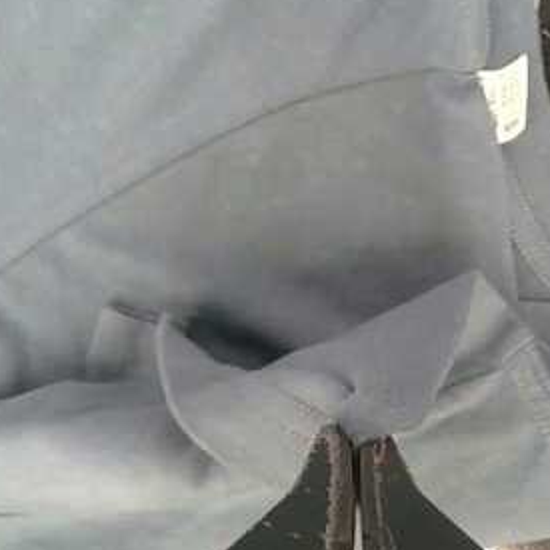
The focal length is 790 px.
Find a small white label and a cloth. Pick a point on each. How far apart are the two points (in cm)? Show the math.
Small white label: at (507, 83), depth ≈ 26.2 cm
Cloth: at (121, 187), depth ≈ 27.2 cm
Difference in the image plane ≈ 13.7 cm
Depth difference = 27.2 - 26.2 = 1.0 cm
Straight-line distance = √(difference in the image plane² + depth difference²) = √(13.7² + 1.0²) = 13.7 cm
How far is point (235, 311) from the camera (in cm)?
27.8
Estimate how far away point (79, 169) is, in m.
0.271
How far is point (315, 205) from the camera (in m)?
0.271
